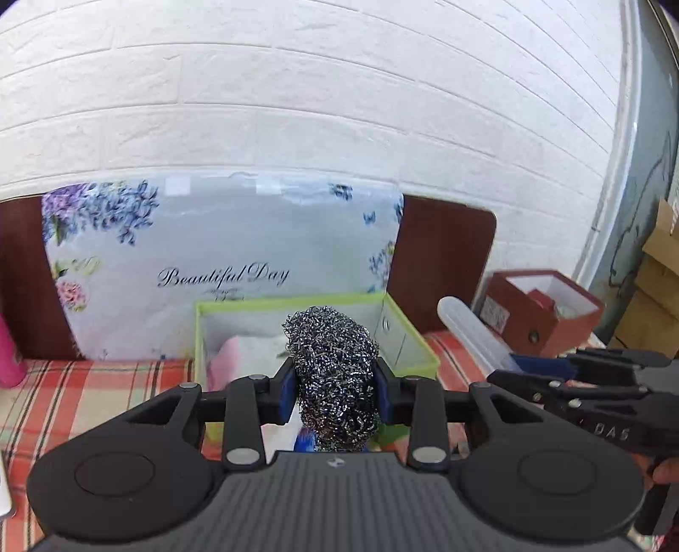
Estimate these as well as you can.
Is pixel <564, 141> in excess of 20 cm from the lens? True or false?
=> True.
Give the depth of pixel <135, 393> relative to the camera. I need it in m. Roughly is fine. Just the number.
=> 0.34
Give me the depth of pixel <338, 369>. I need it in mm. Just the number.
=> 128
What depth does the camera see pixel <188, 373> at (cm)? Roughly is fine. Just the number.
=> 39
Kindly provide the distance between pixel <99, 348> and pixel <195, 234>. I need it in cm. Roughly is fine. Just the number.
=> 24
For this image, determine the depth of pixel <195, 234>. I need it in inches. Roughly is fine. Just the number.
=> 14
